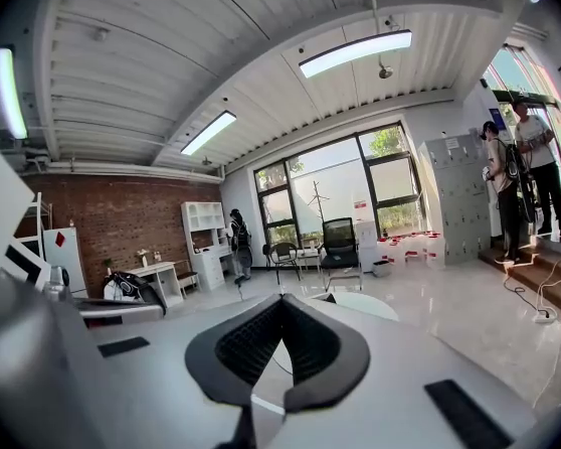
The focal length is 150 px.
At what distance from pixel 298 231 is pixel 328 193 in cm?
102.6

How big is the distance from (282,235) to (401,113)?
3.489 metres

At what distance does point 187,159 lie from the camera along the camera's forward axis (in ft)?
9.679

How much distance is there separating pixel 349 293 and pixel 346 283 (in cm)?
160.8

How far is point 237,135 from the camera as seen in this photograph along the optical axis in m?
2.618

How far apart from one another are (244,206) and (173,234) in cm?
175.3

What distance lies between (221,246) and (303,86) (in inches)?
137.37

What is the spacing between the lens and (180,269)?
2815 millimetres

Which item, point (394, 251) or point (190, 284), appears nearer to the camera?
point (394, 251)

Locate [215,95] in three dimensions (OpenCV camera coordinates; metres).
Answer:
(-0.754, -1.479, 1.377)

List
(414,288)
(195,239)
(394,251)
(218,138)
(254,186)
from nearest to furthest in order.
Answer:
(414,288) < (394,251) < (218,138) < (195,239) < (254,186)

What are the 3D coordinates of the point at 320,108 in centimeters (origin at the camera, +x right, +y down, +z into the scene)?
(66.3, -198.9, 219.5)

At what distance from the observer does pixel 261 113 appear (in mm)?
2136

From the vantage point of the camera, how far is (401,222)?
235.2cm

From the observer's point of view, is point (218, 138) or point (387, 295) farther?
point (218, 138)

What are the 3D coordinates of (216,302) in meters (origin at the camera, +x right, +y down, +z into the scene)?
(-1.008, 1.219, 2.156)

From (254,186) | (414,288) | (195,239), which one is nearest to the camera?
(414,288)

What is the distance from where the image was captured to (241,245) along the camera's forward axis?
306.7 cm

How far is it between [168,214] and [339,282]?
3.514 m

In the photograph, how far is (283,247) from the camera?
2920mm

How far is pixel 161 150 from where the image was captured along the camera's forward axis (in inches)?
83.11

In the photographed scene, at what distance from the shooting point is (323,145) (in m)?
2.915

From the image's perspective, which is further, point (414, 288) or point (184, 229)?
point (184, 229)
